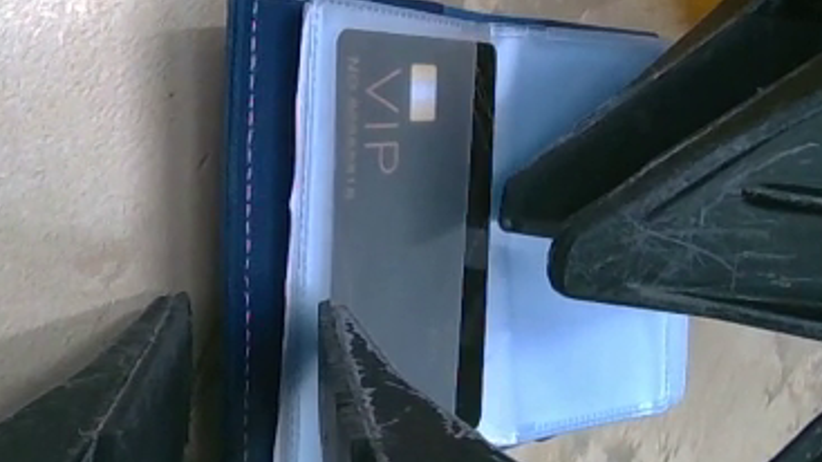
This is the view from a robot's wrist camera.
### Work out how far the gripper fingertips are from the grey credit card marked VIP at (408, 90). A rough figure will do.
2 inches

